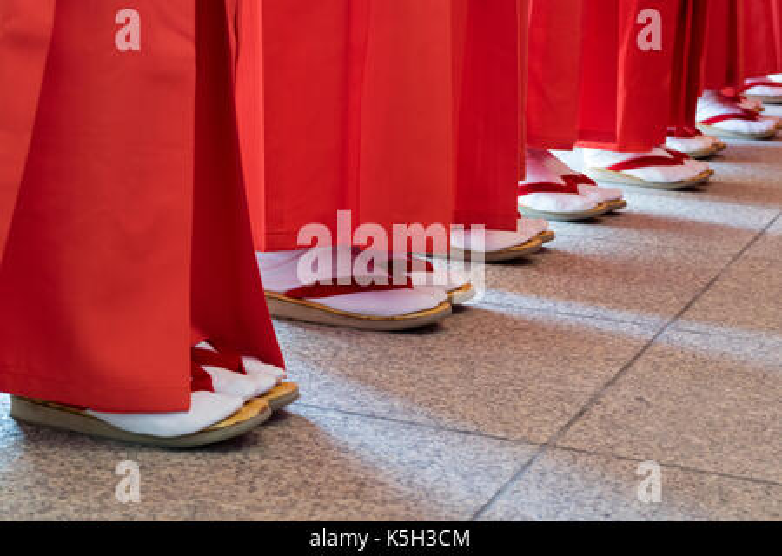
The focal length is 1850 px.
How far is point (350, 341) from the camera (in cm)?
178.0
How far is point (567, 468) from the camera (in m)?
1.47
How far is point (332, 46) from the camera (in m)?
1.75
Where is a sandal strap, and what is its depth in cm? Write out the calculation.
Position in the image: (355, 285)
Edges: (285, 296), (433, 268)
Apparent span = sqrt((433 - 285)^2 + (296 - 268)^2) = 151 px
Physical span: about 15.0 cm
Depth = focal length * physical span / apparent span = 1850 * 15.0 / 151 = 183.8 cm
